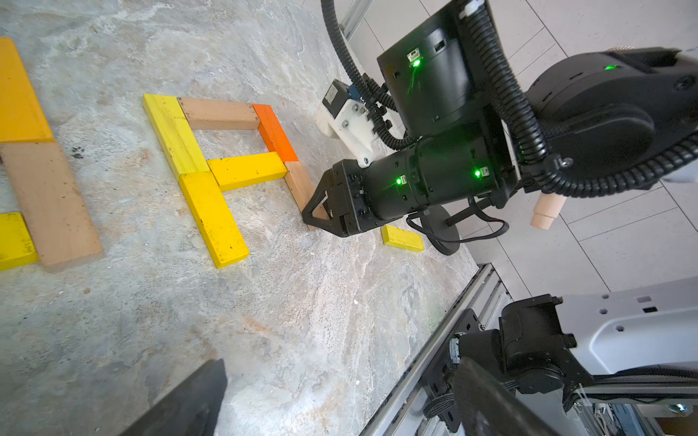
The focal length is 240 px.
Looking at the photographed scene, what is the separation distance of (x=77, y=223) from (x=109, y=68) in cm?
17.0

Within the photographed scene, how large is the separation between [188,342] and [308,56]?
1.690 feet

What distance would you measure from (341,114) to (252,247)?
0.525ft

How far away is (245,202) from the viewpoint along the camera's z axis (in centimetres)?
27.4

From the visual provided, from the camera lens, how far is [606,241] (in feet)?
1.600

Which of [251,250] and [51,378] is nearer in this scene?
[51,378]

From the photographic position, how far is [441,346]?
0.359 metres

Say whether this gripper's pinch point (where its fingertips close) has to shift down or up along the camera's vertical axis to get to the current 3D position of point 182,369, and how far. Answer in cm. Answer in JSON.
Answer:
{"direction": "down", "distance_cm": 4.9}

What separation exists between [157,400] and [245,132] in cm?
27.1

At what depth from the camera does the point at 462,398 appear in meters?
0.084

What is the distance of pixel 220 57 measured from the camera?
1.132ft

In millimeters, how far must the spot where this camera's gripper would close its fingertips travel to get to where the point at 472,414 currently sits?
46

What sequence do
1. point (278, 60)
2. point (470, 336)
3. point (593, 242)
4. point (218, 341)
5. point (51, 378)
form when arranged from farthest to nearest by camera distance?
point (593, 242)
point (278, 60)
point (470, 336)
point (218, 341)
point (51, 378)

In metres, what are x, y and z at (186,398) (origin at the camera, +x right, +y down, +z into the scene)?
(-0.045, 0.047, 0.072)

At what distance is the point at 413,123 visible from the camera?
7.28 inches

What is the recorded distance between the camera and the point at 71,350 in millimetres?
155

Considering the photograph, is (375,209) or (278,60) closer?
(375,209)

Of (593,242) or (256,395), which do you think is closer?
(256,395)

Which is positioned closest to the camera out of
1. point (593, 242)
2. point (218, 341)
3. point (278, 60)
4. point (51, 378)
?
point (51, 378)

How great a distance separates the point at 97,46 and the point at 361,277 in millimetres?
371

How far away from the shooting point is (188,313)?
0.655 ft

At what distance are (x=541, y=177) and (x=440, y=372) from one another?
0.274 metres

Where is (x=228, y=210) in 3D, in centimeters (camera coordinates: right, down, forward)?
(-11.0, -1.7, 24.4)

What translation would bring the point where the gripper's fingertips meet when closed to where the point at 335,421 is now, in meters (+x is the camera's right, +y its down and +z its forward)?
(-0.004, 0.122, 0.138)

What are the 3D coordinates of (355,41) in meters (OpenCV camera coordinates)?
(0.049, -0.518, 0.724)

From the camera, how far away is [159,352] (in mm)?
179

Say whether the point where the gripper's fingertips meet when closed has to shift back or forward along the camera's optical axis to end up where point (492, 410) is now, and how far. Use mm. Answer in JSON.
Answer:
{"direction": "back", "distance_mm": 26}
